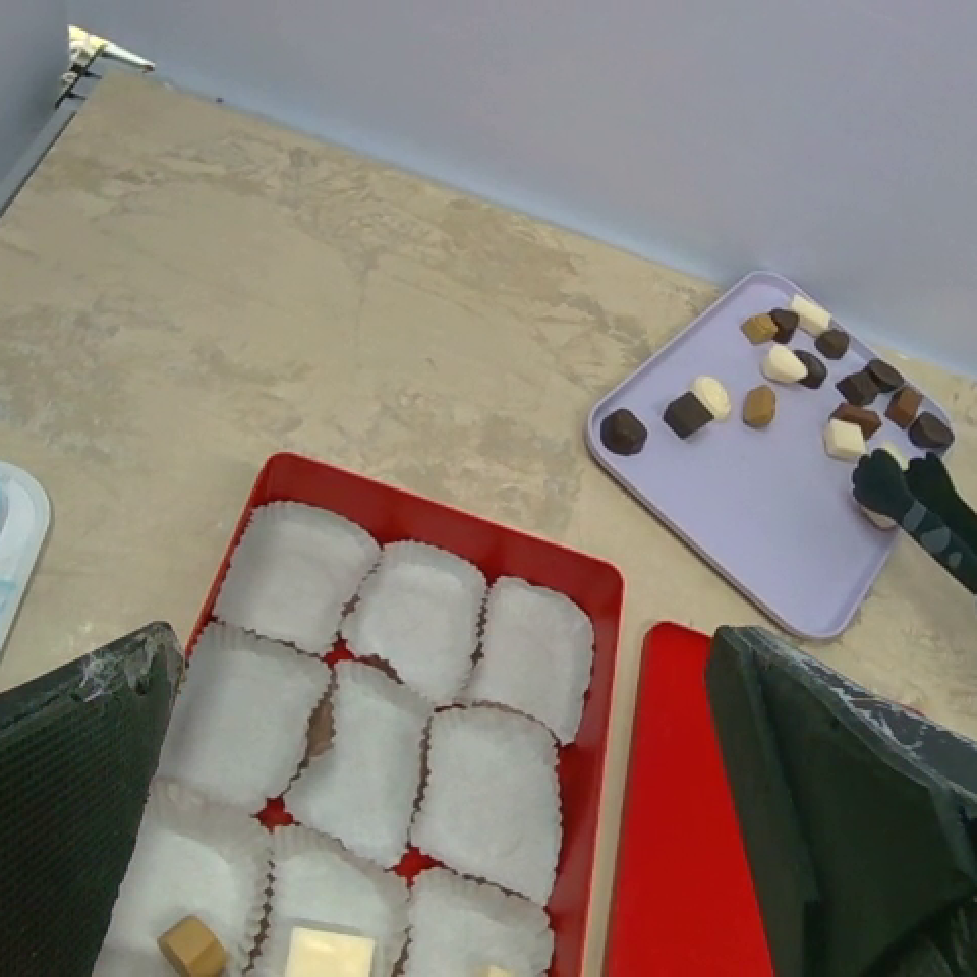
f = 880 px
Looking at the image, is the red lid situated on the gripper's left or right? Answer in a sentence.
Horizontally, the red lid is offset from the gripper to the right.
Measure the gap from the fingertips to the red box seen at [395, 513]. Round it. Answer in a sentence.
The separation between the fingertips and the red box seen at [395, 513] measures 33 cm.
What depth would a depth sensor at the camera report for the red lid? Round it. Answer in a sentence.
Seen from the camera, the red lid lies at a depth of 44 cm.
